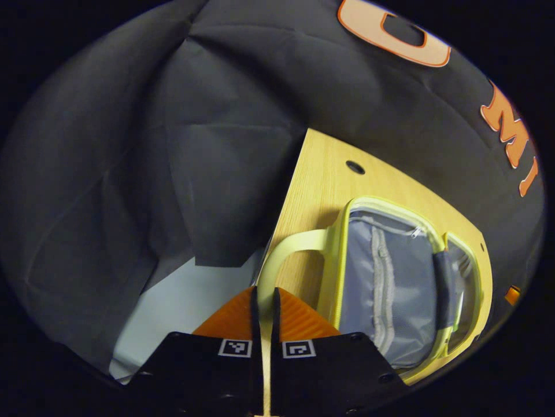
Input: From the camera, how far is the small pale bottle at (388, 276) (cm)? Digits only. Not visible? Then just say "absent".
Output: absent
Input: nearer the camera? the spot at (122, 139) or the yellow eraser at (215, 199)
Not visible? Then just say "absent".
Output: absent
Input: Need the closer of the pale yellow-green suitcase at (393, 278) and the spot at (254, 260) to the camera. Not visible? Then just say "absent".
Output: pale yellow-green suitcase at (393, 278)
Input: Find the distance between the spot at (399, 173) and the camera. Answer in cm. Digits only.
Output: 51.1
